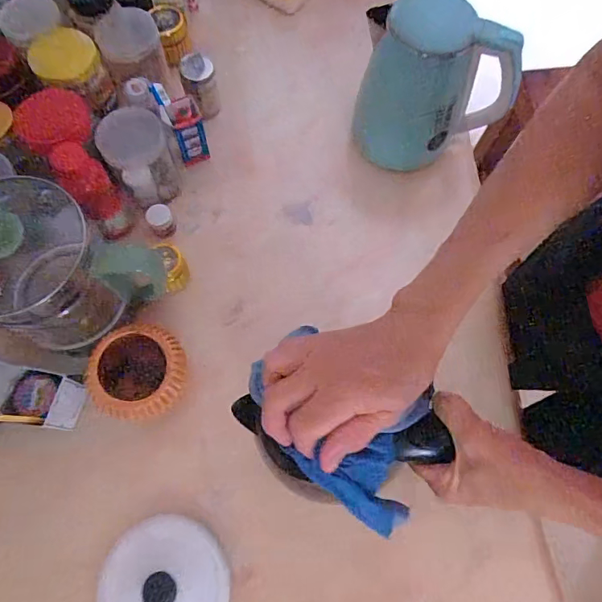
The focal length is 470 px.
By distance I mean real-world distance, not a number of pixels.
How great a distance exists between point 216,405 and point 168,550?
0.168 m

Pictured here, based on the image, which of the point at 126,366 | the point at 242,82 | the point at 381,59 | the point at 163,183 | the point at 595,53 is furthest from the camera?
the point at 242,82

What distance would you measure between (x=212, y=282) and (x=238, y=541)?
1.059 ft

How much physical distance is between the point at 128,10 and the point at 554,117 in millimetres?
596

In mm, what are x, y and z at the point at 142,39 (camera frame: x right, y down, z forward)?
(-229, -379, 667)

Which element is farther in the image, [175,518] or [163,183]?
[163,183]

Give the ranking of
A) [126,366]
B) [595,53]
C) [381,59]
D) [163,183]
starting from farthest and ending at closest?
[163,183] → [381,59] → [126,366] → [595,53]

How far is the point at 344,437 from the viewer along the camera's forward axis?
309 mm

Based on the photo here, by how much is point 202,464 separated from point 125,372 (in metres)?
0.152

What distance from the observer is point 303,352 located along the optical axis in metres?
0.330

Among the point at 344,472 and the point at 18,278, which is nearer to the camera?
the point at 344,472

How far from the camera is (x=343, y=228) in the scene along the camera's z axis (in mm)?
707

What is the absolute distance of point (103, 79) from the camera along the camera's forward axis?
1.976 feet

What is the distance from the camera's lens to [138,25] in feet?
2.154

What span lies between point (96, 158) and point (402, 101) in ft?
1.329

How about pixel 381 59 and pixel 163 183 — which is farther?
pixel 163 183

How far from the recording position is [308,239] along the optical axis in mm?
695

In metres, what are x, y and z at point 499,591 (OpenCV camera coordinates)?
(0.228, 0.333, 0.544)

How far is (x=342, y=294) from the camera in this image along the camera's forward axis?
662mm

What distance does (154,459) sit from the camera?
573 millimetres

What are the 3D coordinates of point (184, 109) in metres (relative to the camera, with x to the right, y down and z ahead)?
(-0.155, -0.256, 0.615)

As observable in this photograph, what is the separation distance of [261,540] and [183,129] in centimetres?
53.2

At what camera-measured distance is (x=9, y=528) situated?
547 mm
